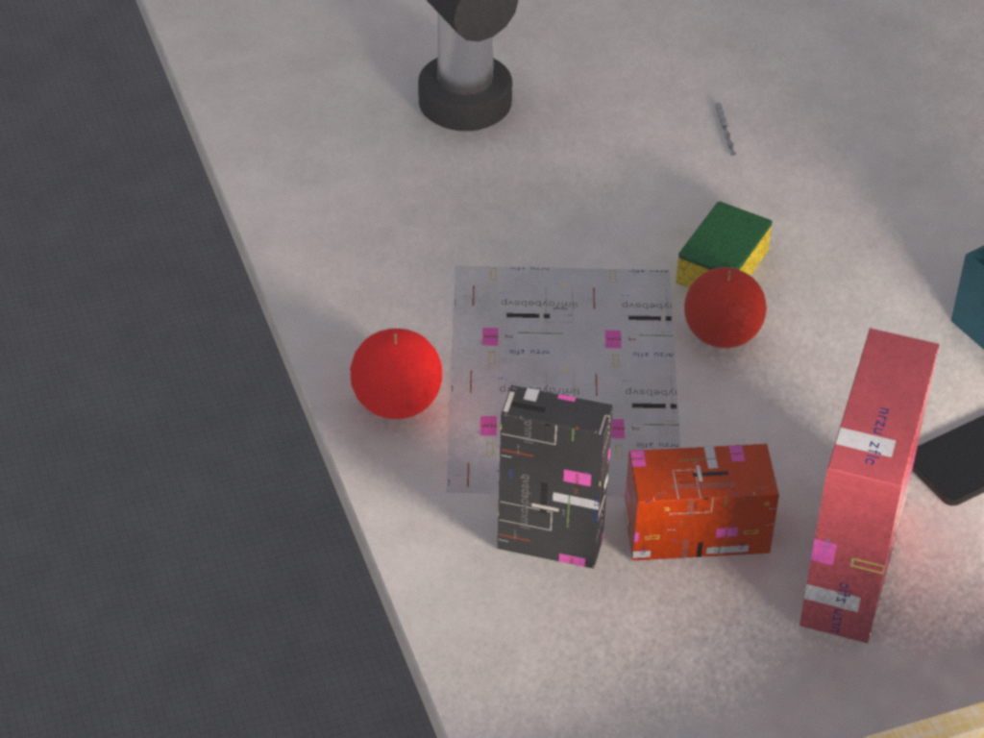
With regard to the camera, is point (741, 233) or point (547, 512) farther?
point (741, 233)

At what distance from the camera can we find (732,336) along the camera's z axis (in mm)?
2102

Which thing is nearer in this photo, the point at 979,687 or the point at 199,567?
the point at 979,687

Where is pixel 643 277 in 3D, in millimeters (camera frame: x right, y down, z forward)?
(147, -89, 2209)

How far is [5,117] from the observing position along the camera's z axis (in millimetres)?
3405

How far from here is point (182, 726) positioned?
2625 mm

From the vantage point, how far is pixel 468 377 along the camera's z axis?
2108 millimetres

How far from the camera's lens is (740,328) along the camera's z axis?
2.10 metres

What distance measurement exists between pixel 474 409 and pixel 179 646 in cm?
78.1

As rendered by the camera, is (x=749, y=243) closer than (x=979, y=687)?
No

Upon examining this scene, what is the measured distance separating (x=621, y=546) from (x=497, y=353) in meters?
0.26

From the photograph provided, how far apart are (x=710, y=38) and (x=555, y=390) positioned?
0.57 meters

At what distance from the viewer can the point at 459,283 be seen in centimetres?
219.8

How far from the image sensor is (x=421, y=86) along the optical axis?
2.36 meters

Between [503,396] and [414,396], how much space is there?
0.10 m

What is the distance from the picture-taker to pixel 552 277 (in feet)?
7.24

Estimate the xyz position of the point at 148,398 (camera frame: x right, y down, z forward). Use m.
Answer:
(-0.454, 0.039, 2.997)
